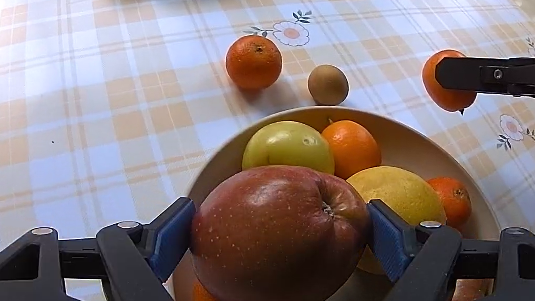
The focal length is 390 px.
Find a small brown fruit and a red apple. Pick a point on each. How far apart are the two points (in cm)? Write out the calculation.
Small brown fruit: at (327, 81), depth ≈ 26.6 cm
Red apple: at (278, 235), depth ≈ 11.0 cm
Difference across the image ≈ 6.6 cm
Depth difference = 26.6 - 11.0 = 15.6 cm
Straight-line distance = √(difference across the image² + depth difference²) = √(6.6² + 15.6²) = 16.9 cm
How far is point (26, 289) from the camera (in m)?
0.061
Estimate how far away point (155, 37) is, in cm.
28.1
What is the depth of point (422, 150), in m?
0.245
